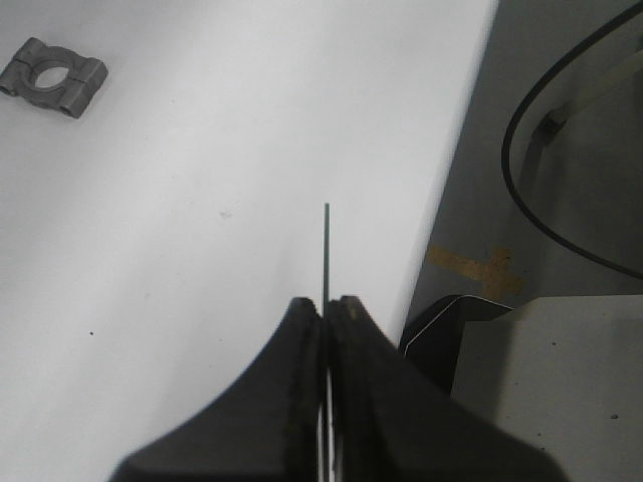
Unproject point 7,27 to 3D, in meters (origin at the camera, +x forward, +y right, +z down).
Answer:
(0.321, -0.204, -0.124)

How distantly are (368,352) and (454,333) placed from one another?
0.850m

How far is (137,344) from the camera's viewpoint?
0.246 metres

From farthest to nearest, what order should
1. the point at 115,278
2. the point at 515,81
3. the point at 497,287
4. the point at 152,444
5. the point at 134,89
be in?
1. the point at 515,81
2. the point at 497,287
3. the point at 134,89
4. the point at 115,278
5. the point at 152,444

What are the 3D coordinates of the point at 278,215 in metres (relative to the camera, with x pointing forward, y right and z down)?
(0.277, -0.025, -0.002)

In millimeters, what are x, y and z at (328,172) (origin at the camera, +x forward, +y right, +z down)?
(289, 3, -27)

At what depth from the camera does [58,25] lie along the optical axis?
0.324m

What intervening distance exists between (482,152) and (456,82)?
3.040 ft

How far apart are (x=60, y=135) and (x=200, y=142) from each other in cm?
8.1

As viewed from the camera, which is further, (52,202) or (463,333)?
(463,333)

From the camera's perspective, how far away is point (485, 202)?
3.739 feet

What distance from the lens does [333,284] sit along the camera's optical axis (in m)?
0.263

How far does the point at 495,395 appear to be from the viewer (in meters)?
0.622

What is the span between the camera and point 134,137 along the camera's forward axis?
29.3 cm

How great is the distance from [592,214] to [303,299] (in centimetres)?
121.3

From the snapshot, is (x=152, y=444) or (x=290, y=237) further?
(x=290, y=237)

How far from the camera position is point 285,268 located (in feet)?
0.869

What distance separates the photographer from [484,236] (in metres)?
1.104

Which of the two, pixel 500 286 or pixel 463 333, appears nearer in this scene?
pixel 463 333

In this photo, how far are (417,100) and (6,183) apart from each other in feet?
0.805

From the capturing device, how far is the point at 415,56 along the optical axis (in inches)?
12.85

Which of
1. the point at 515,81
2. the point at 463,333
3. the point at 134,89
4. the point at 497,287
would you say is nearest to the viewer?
the point at 134,89

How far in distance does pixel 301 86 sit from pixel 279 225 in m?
0.096
